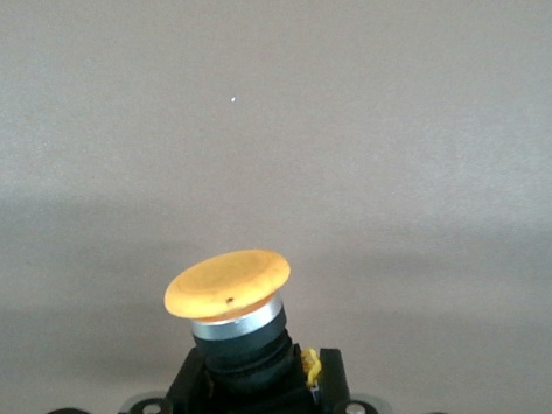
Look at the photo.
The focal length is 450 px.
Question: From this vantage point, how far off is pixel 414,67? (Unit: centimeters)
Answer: 25.8 centimetres.

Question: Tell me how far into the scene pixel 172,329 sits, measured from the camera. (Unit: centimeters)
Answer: 25.6 centimetres.

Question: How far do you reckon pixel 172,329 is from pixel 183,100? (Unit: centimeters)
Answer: 12.8 centimetres.

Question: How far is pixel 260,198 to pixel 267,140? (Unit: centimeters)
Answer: 3.3 centimetres.

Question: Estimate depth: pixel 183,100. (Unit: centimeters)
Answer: 25.2 centimetres.

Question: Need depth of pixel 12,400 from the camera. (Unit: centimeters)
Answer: 25.2 centimetres.

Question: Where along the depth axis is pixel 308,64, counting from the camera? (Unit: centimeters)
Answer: 25.5 centimetres.

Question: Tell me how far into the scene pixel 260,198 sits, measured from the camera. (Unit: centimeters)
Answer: 25.6 centimetres.

